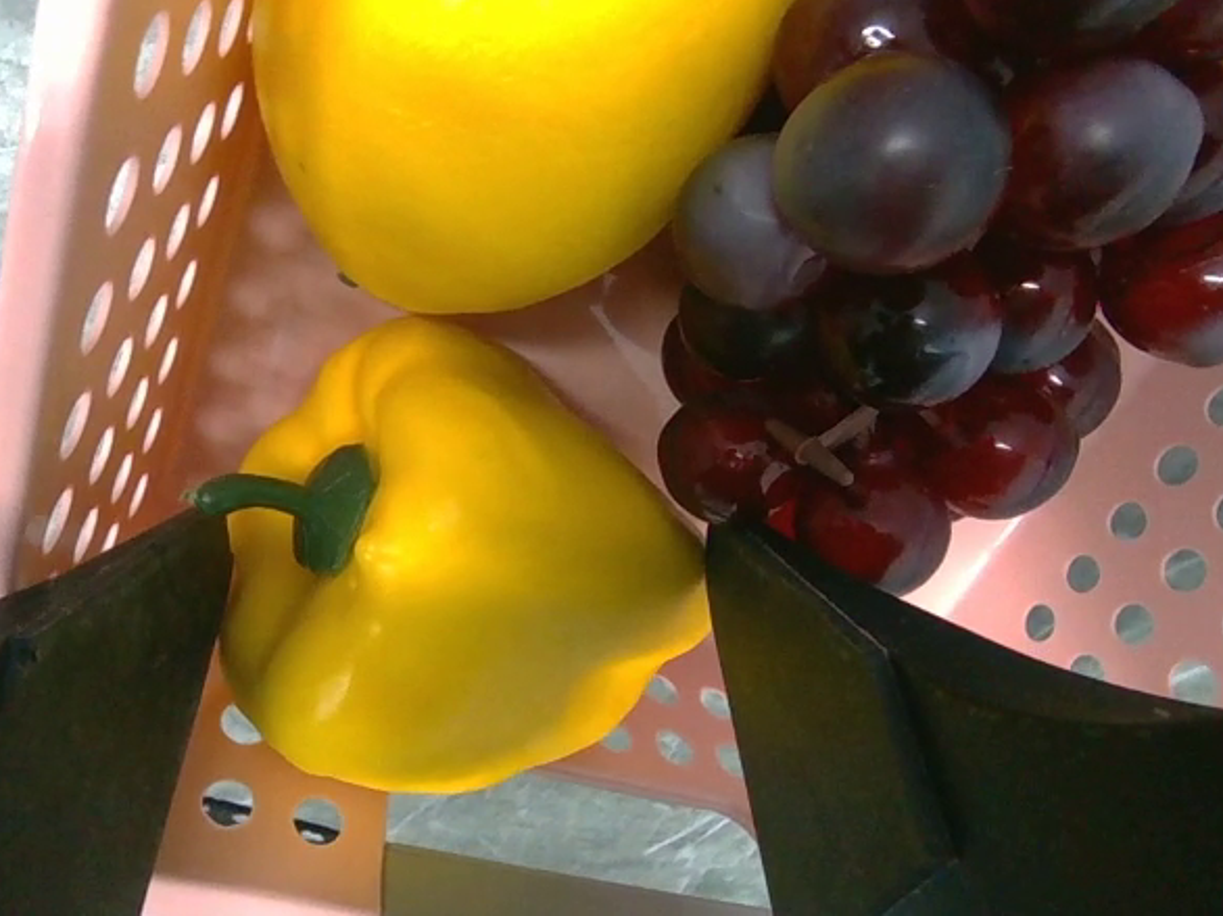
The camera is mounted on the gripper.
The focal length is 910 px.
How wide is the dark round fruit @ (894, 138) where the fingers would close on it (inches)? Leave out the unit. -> 0.8
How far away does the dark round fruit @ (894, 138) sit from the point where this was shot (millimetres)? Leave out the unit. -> 77
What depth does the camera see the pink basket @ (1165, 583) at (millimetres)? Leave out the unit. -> 179
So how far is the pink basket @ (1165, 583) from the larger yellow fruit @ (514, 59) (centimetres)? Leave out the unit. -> 17.1
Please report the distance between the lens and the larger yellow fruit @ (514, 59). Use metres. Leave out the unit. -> 0.097
